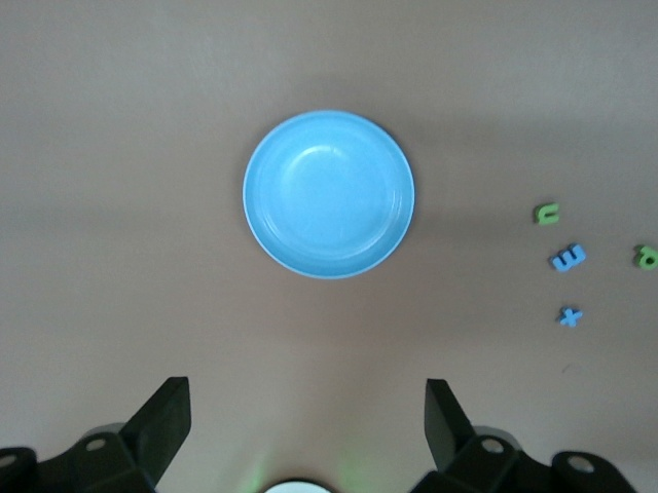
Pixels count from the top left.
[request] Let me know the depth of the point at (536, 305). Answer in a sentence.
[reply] The depth of the point at (536, 305) is 535 millimeters.
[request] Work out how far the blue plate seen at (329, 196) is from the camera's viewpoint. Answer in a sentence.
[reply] The photo places the blue plate seen at (329, 196) at a depth of 485 millimeters.
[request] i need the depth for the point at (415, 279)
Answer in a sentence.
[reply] The point at (415, 279) lies at roughly 526 millimeters from the camera.
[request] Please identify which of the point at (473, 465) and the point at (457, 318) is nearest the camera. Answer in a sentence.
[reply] Measured from the camera, the closer of the point at (473, 465) and the point at (457, 318) is the point at (473, 465).
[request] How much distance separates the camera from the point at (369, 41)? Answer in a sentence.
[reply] From the lens, the point at (369, 41) is about 426 millimeters away.
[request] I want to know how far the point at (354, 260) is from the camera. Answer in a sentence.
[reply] The camera sees the point at (354, 260) at a depth of 501 millimeters.
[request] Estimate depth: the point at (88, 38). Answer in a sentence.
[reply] Seen from the camera, the point at (88, 38) lies at a depth of 432 millimeters.
